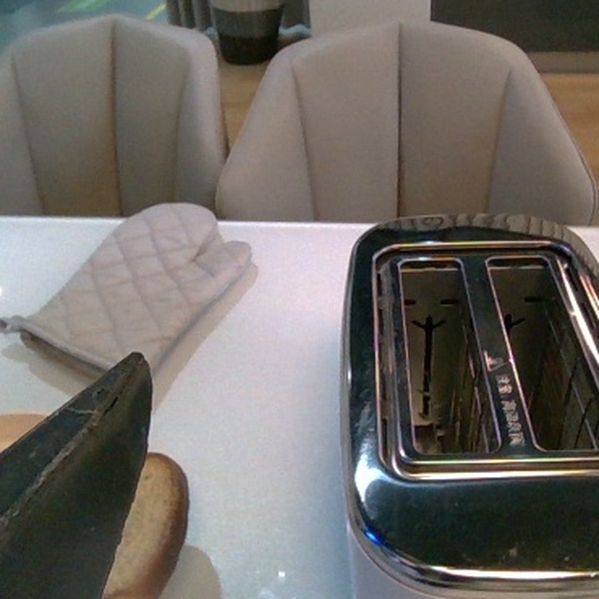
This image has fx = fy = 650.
The displacement from the fingertips to the bread at (149, 531) in the end-effector frame is 5.2 inches left, 10.5 inches down and 6.3 inches forward.
From the hand camera's perspective, the toaster at (517, 392) is offset from the gripper centerline by 5.8 inches down.
Along the tool axis, the toaster at (517, 392) sits beyond the tool tip by 5.9 inches.
In the photo, the toaster at (517, 392) is found to the right of the gripper.
